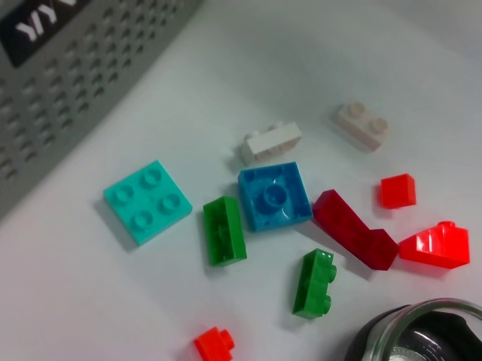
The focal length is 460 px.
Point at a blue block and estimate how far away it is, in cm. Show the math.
Location: (273, 193)
Endpoints: (268, 166), (281, 227)
Apparent span = √((281 - 268)² + (227 - 166)²) = 62 px
Actual span ≈ 3.3 cm
Depth = focal length · actual span / apparent span = 460 · 3.3 / 62 = 24.5 cm
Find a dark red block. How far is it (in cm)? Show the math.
Location: (373, 247)
Endpoints: (317, 200), (391, 261)
Apparent span = √((391 - 317)² + (261 - 200)²) = 96 px
Actual span ≈ 4.9 cm
Depth = focal length · actual span / apparent span = 460 · 4.9 / 96 = 23.5 cm
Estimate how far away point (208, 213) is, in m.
0.230
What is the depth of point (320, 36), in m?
0.296
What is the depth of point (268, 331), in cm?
22.1
